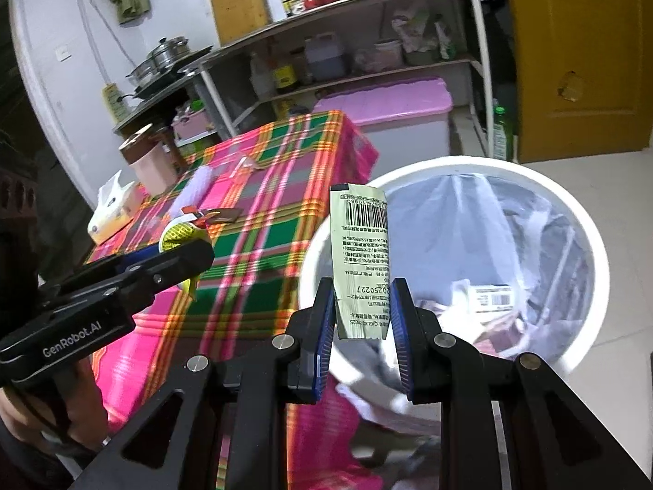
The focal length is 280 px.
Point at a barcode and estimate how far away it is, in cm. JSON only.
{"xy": [366, 215], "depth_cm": 14.2}
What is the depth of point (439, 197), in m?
0.294
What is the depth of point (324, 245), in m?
0.245
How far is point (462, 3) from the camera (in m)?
0.893
